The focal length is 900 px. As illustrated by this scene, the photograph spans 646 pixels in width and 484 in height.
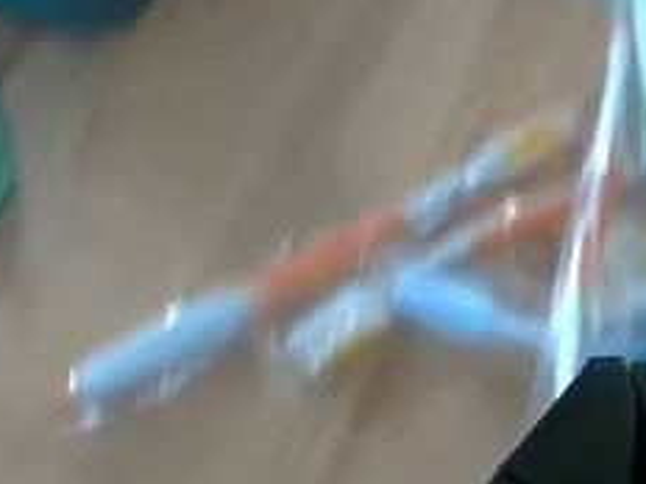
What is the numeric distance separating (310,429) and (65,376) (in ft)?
0.24

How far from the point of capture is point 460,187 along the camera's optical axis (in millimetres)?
296

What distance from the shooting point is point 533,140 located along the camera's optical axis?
296 mm

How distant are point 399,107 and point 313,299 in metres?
0.08

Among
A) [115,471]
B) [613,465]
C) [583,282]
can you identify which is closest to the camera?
[613,465]

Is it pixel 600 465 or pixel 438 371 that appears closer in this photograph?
pixel 600 465

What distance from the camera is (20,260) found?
0.30 m

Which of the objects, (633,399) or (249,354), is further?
(249,354)

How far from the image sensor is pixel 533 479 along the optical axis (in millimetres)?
72

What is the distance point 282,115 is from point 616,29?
0.12 meters

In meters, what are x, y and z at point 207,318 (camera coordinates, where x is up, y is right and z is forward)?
(-0.023, -0.033, 0.284)

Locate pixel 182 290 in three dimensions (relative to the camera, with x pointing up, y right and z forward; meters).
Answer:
(-0.015, -0.041, 0.296)

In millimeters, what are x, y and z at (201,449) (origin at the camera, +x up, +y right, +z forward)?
(-61, -34, 279)

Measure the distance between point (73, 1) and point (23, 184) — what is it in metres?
0.06

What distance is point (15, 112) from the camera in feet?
1.05

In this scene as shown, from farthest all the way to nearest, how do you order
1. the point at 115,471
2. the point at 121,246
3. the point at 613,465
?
1. the point at 121,246
2. the point at 115,471
3. the point at 613,465

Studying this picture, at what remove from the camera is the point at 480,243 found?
0.939ft

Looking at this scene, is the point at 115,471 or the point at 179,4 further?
the point at 179,4

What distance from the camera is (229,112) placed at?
317mm

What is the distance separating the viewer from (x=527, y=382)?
0.910 ft

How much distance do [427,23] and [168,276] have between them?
0.12 m

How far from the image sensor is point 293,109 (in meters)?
0.32
